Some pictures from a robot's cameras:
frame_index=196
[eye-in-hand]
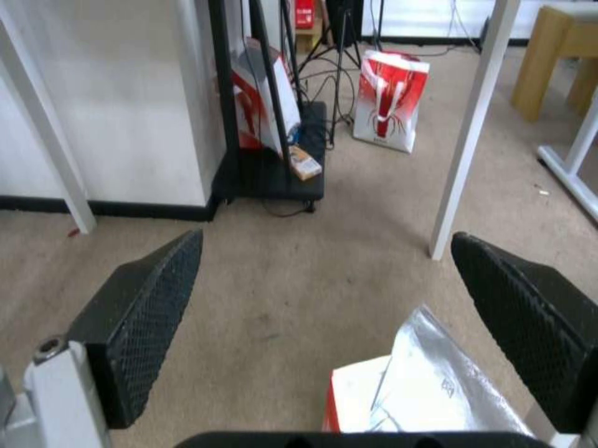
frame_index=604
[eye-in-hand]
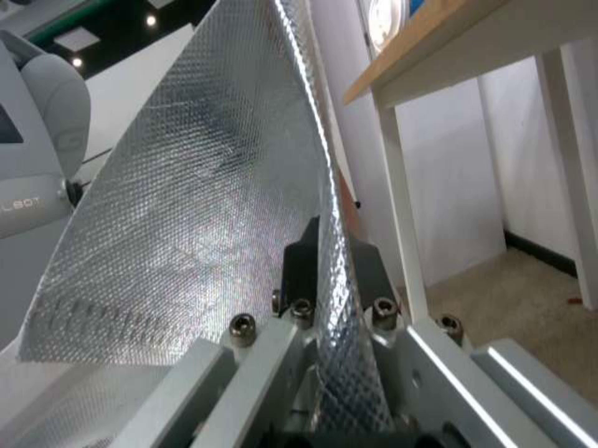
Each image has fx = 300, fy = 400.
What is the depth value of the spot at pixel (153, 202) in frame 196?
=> 1.086 m
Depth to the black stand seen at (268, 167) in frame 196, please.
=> 1.191 m
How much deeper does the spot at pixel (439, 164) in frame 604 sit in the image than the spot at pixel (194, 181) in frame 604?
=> 1.101 m
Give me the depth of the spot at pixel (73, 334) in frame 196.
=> 0.068 m
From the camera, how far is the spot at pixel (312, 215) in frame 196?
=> 1.128 m
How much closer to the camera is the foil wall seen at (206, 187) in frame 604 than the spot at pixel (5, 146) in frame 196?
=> 0.829 m
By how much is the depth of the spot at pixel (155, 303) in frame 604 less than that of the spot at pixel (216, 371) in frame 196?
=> 0.561 m
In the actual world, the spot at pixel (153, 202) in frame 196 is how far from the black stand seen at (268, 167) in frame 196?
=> 0.432 m
